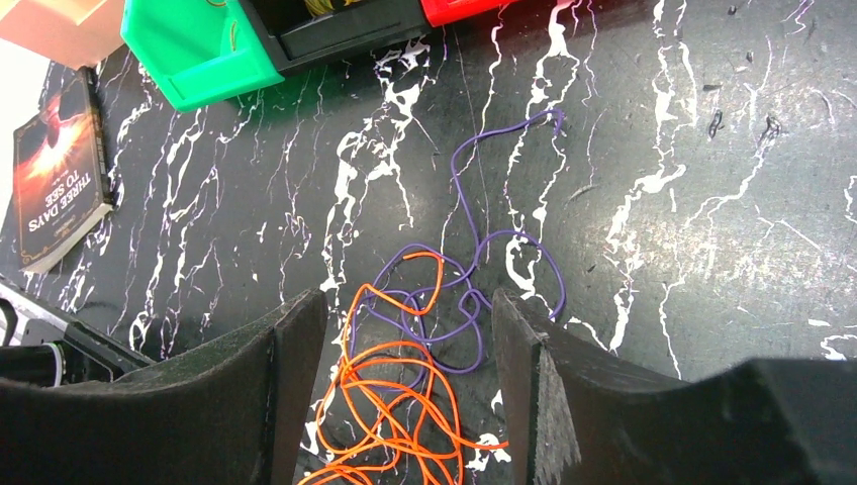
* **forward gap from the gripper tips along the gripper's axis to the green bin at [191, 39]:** 30 centimeters
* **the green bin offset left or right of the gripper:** left: 19 centimeters
